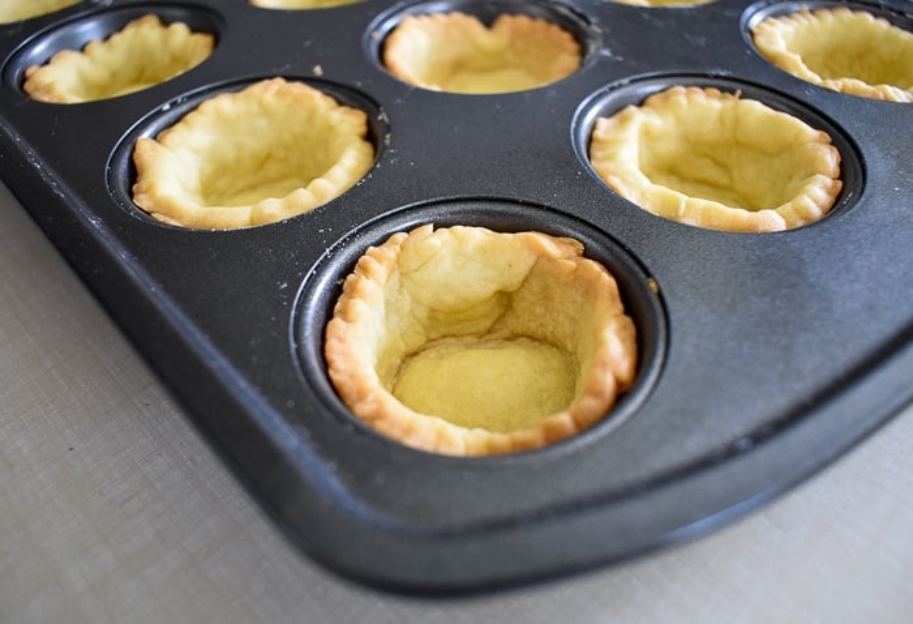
The longest visible dimension of the golden brown pastry shell @ (253, 157) is 6 centimetres.
The empty tart shell @ (479, 340) measures 6 centimetres across.
The distance from the golden brown pastry shell @ (253, 157) to the empty tart shell @ (479, 340) is 8 centimetres.
At full length, the muffin cup cavity @ (494, 222) measures close to 7 centimetres.
Ranking the muffin cup cavity @ (494, 222) and the golden brown pastry shell @ (253, 157) by depth, the farther comes out as the golden brown pastry shell.
The empty tart shell @ (479, 340) lies at roughly 25 centimetres from the camera.
